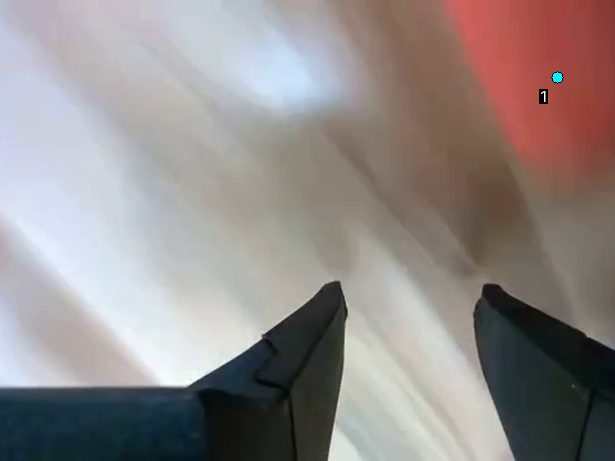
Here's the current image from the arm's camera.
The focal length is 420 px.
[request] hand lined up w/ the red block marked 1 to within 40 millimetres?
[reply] no
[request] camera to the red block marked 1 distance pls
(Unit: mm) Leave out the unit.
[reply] 92
